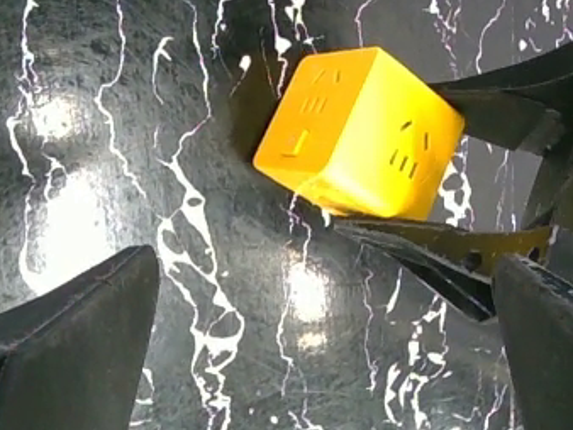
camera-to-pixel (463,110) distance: 29 cm
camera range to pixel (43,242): 26 cm
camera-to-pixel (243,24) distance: 29 cm
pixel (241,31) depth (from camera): 29 cm
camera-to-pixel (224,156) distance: 30 cm
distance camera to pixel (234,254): 31 cm
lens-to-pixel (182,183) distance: 29 cm
